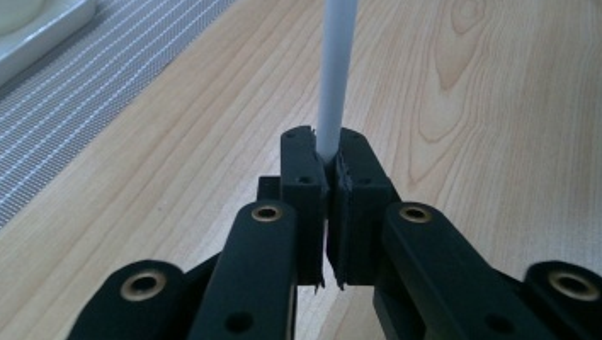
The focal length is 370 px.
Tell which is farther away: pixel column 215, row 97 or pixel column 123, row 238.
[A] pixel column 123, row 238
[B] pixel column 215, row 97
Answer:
[B]
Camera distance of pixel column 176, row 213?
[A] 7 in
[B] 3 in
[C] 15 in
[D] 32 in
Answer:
[A]
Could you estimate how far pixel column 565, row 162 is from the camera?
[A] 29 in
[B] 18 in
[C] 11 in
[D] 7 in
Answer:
[D]
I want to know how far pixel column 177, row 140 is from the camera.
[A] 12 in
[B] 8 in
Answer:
[B]
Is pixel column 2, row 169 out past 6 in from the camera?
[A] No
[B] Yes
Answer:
[B]
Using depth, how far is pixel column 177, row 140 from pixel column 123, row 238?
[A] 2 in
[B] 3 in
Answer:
[A]
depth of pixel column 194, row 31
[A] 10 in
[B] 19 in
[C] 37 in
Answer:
[A]
